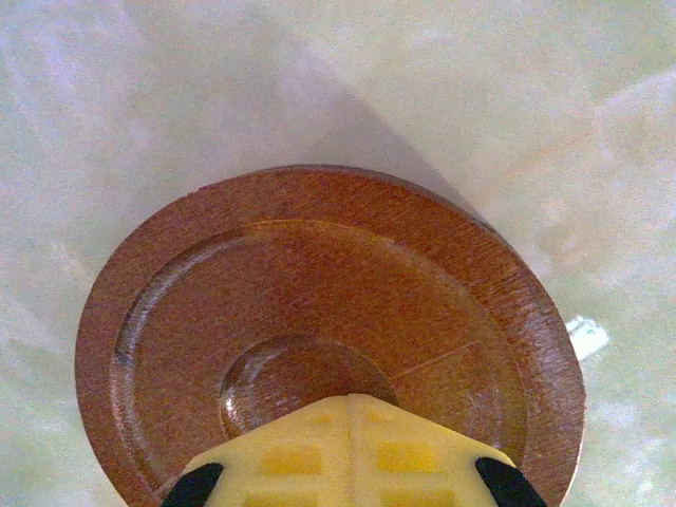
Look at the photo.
sensor-to-wooden coaster at pixel (316, 306) distance: 8 cm
point (124, 180) camera range: 9 cm
Distance (the wooden coaster at pixel (316, 306), point (210, 299)): 2 cm
estimated 3D distance, point (281, 296) to point (484, 287): 4 cm
depth of point (210, 299): 8 cm
